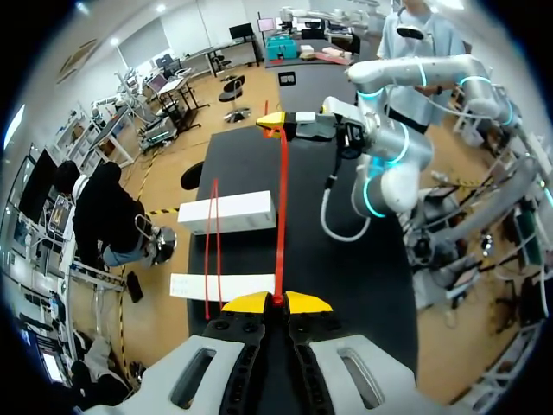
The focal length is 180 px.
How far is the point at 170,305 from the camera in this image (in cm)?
120.0

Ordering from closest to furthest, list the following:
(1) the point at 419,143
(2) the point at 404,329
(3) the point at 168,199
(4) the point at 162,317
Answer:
(1) the point at 419,143 < (2) the point at 404,329 < (4) the point at 162,317 < (3) the point at 168,199

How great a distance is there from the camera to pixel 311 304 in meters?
0.083

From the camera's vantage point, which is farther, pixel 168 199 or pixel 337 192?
pixel 168 199

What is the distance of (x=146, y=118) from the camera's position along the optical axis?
6.104 feet

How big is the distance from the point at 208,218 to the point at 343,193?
1.391ft

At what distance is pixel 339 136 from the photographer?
0.971 feet

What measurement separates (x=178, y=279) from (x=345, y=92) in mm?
1942

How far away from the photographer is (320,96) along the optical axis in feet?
4.932

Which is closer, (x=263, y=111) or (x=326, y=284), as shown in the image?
(x=326, y=284)

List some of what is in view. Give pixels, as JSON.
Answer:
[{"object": "red tape", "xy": [282, 216]}]

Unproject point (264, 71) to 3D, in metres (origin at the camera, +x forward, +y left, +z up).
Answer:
(2.964, 0.328, 2.984)

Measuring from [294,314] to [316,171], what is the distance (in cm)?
60.2

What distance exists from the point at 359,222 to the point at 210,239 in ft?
1.552

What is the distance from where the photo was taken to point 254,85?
8.659 ft

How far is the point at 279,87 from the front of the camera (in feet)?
4.733

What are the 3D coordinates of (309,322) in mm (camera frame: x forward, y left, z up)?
(68, -13, -46)

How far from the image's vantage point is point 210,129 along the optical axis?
2151 mm
